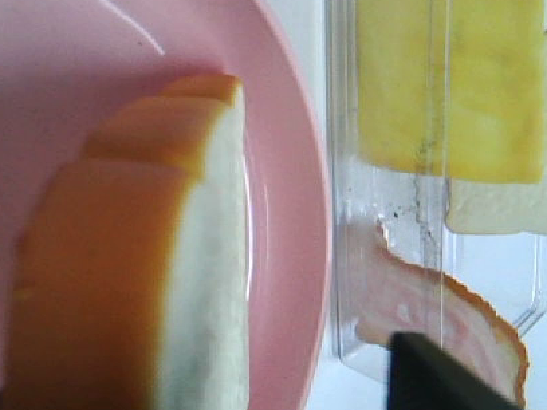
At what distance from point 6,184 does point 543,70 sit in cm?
16.7

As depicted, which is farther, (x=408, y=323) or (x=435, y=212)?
(x=408, y=323)

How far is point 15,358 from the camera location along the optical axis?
0.220ft

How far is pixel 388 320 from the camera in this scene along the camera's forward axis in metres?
0.281

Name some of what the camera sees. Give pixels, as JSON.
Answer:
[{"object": "slice", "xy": [133, 359]}]

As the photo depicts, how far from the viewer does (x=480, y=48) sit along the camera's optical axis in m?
0.226

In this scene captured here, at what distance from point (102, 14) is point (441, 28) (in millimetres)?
120

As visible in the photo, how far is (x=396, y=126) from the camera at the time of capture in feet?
0.841

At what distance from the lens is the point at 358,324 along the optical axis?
0.294 metres

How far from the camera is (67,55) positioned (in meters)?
0.166

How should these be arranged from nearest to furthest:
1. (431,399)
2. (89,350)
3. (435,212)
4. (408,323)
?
(89,350), (431,399), (435,212), (408,323)

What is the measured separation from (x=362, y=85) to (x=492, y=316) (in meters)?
0.101

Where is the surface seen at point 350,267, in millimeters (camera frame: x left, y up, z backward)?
(-34, -27, -291)

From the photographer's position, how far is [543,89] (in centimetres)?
22.0

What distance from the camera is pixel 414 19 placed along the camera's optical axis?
24.1 cm

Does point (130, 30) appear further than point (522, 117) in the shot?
No

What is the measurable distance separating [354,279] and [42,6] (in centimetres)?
18.0

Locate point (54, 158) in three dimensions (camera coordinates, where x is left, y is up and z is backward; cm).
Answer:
(5.6, 1.2, -16.8)
